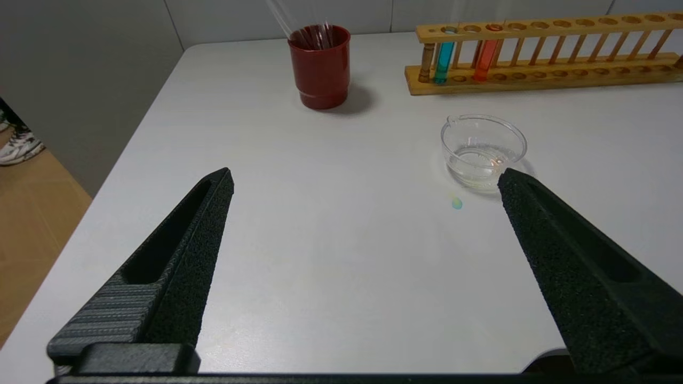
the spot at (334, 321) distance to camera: 0.28 metres
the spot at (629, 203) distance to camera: 0.35 metres
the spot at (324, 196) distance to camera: 0.38 metres
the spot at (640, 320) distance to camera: 0.07 metres
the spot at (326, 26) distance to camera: 0.47 metres
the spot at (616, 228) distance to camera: 0.33 metres
